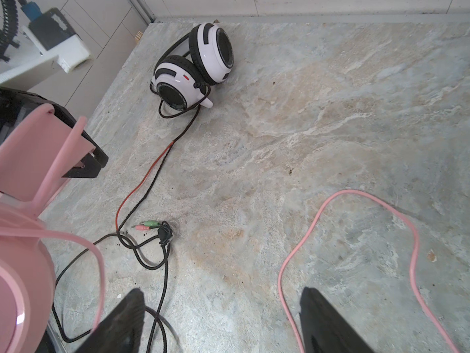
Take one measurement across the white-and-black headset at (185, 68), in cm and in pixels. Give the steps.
True size ≈ 10.8 cm
Opposite edges: (161, 56), (215, 84)
Size in pixels = sqrt((215 - 161)^2 + (84 - 56)^2) = 61 px
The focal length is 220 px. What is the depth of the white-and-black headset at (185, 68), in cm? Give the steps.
Depth = focal length * true size / size in pixels = 220 * 10.8 / 61 = 39.0 cm
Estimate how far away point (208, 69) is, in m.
0.41
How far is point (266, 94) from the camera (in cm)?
40.7
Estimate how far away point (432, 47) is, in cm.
31.3
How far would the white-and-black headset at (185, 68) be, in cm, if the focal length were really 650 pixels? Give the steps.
Depth = focal length * true size / size in pixels = 650 * 10.8 / 61 = 115.1 cm
